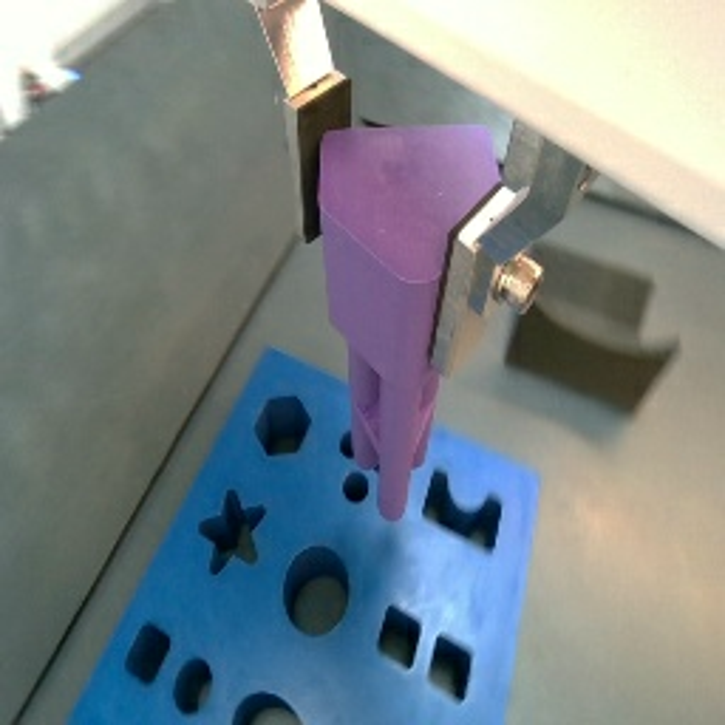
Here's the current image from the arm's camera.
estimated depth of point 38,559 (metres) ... 0.297
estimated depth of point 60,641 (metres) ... 0.316
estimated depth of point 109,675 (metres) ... 0.264
